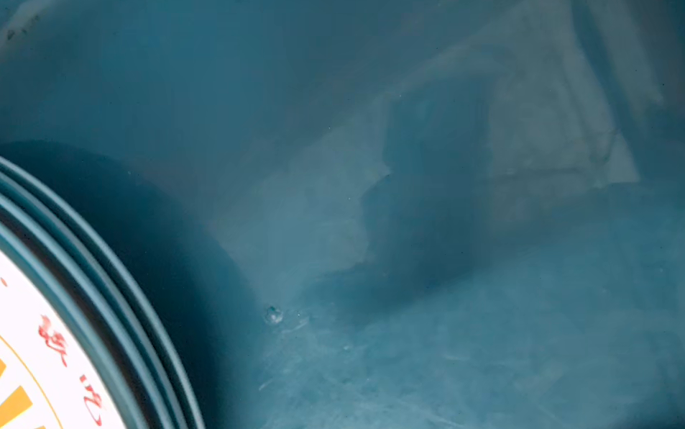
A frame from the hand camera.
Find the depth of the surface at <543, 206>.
0.112 metres
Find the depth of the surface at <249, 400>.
0.132 metres
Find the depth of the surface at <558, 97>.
0.108 metres
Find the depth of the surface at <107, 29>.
0.121 metres
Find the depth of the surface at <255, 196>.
0.122 metres
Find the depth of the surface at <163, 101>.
0.122 metres
